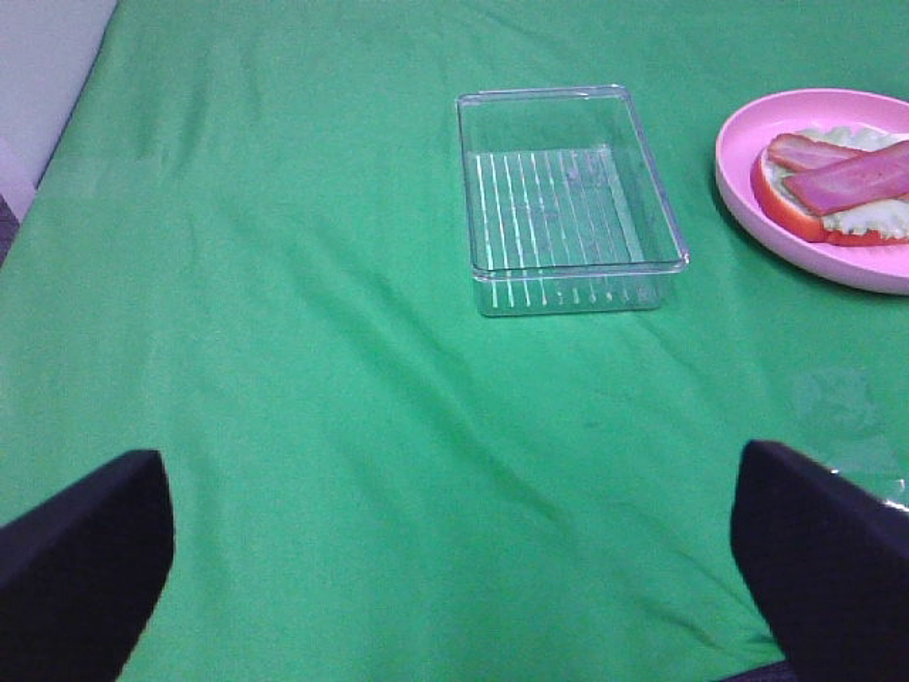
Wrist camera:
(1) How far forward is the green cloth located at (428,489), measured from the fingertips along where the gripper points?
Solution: roughly 22.3 centimetres
